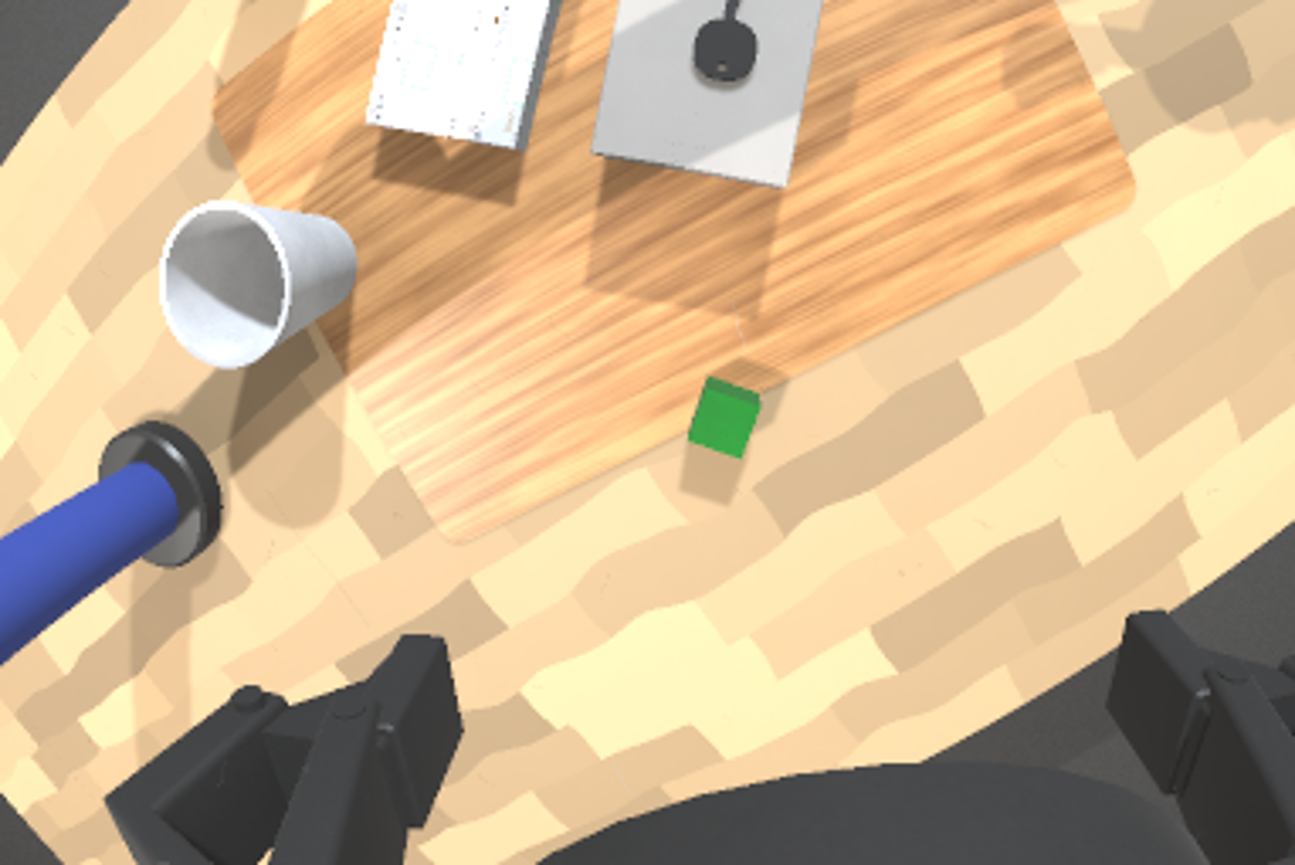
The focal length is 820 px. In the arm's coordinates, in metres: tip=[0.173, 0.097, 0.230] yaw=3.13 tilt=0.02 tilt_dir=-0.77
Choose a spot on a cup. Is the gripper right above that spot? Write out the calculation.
Cup: at (245, 279)
Going straight down, the gripper lands at: (747, 331)
Offset right in the image ≈ -0.251 m
Offset up in the image ≈ 0.042 m
Image right, in the arm's axes = (cos(yaw), sin(yaw)) = (cos(3.13), sin(3.13)) = (-1.000, 0.012)
Image up, in the arm's axes = (-sin(yaw), cos(yaw)) = (-0.012, -1.000)
Move = offset right × image right + offset up × image up = -0.251 × (-1.000, 0.012) + 0.042 × (-0.012, -1.000) = (0.250, -0.045) m
New position = tip + move = (0.173, 0.097) + (0.250, -0.045) = (0.423, 0.052) m
Distance to move = √(0.250² + (-0.045)²) = 0.254 m
Lined up (within 0.02 m)? 0.254 ≥ 0.02, so no
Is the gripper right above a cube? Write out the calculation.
Cube: at (723, 418)
Going straight down, the gripper lands at: (747, 331)
Offset right in the image ≈ -0.012 m
Offset up in the image ≈ -0.036 m
Image right, in the arm's axes = (cos(yaw), sin(yaw)) = (cos(3.13), sin(3.13)) = (-1.000, 0.012)
Image up, in the arm's axes = (-sin(yaw), cos(yaw)) = (-0.012, -1.000)
Move = offset right × image right + offset up × image up = -0.012 × (-1.000, 0.012) + (-0.036) × (-0.012, -1.000) = (0.012, 0.036) m
New position = tip + move = (0.173, 0.097) + (0.012, 0.036) = (0.185, 0.133) m
Distance to move = √(0.012² + 0.036²) = 0.038 m
Lined up (within 0.02 m)? 0.038 ≥ 0.02, so no
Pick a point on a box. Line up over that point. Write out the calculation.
Box: at (689, 103)
Going straight down, the gripper lands at: (747, 331)
Offset right in the image ≈ -0.022 m
Offset up in the image ≈ 0.106 m
Image right, in the arm's axes = (cos(yaw), sin(yaw)) = (cos(3.13), sin(3.13)) = (-1.000, 0.012)
Image up, in the arm's axes = (-sin(yaw), cos(yaw)) = (-0.012, -1.000)
Move = offset right × image right + offset up × image up = -0.022 × (-1.000, 0.012) + 0.106 × (-0.012, -1.000) = (0.021, -0.106) m
New position = tip + move = (0.173, 0.097) + (0.021, -0.106) = (0.194, -0.009) m
Distance to move = √(0.021² + (-0.106)²) = 0.108 m
Lined up to begin with (within 0.02 m)? 0.108 ≥ 0.02, so no
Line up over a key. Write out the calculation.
Key: at (727, 35)
Going straight down, the gripper lands at: (747, 331)
Offset right in the image ≈ -0.007 m
Offset up in the image ≈ 0.133 m
Image right, in the arm's axes = (cos(yaw), sin(yaw)) = (cos(3.13), sin(3.13)) = (-1.000, 0.012)
Image up, in the arm's axes = (-sin(yaw), cos(yaw)) = (-0.012, -1.000)
Move = offset right × image right + offset up × image up = -0.007 × (-1.000, 0.012) + 0.133 × (-0.012, -1.000) = (0.005, -0.133) m
New position = tip + move = (0.173, 0.097) + (0.005, -0.133) = (0.178, -0.036) m
Distance to move = √(0.005² + (-0.133)²) = 0.133 m
Lined up to begin with (within 0.02 m)? 0.133 ≥ 0.02, so no
